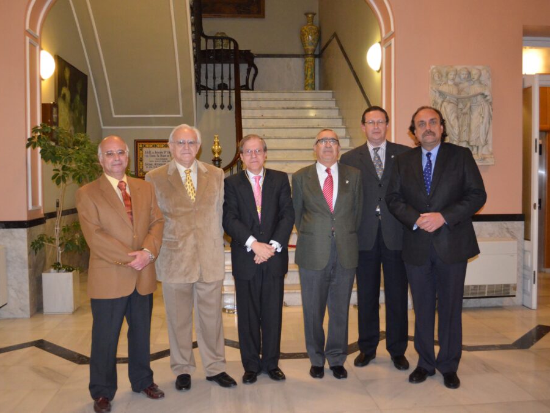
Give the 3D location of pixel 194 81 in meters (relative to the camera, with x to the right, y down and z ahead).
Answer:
(-1.21, -1.87, 7.56)

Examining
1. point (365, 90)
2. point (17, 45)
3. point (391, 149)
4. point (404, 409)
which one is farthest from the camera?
point (365, 90)

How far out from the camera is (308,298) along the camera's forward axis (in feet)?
10.7

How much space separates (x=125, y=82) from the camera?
734 centimetres

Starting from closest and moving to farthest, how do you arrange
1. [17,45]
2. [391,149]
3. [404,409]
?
[404,409] → [391,149] → [17,45]

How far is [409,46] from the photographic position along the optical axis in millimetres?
4972

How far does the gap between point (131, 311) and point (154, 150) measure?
5561 millimetres

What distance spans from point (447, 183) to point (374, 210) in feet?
1.62

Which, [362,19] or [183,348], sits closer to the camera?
[183,348]

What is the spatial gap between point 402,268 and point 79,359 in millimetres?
2389

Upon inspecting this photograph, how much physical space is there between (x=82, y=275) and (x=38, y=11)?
3.50 meters

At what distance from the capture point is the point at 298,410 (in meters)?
2.82

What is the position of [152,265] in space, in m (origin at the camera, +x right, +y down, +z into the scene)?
(-0.72, 0.34, 2.95)

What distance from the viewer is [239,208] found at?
311 centimetres

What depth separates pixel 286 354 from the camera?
148 inches

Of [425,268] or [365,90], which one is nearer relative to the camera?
[425,268]

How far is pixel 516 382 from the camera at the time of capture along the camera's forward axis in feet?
10.6

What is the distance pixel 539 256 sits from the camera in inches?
286

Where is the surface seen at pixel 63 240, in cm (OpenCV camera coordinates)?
(-214, 34, 504)

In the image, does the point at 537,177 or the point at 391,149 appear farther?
the point at 537,177

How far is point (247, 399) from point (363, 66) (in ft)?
16.9

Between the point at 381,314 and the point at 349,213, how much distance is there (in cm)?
195

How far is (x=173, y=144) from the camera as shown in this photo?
9.94 ft
